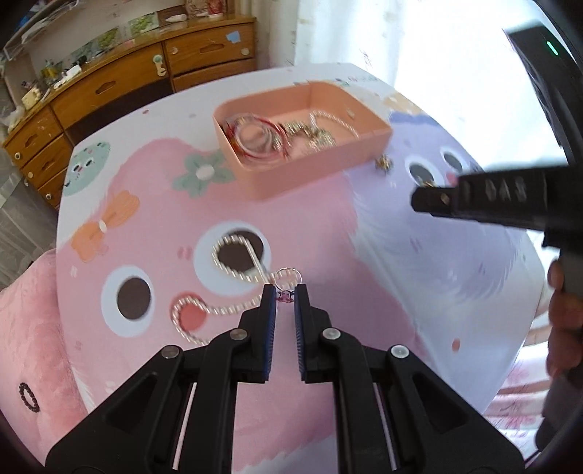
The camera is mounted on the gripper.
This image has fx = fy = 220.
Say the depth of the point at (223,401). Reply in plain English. Around 4.5 cm.
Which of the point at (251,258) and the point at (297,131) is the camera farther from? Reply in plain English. It would be the point at (297,131).
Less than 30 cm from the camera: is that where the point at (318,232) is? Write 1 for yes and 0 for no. 1
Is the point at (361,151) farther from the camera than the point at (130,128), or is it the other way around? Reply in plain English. The more distant is the point at (130,128).
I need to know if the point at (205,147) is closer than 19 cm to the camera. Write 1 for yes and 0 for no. 0
